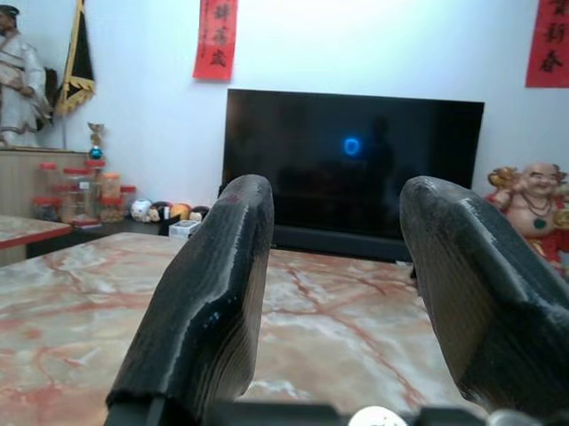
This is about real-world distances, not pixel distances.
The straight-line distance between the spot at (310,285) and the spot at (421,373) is eleven inches.
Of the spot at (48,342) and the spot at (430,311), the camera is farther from the spot at (48,342).
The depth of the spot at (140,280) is twenty-five inches.
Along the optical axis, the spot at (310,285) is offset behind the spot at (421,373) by ten inches.
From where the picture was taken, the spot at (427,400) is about fourteen inches away.
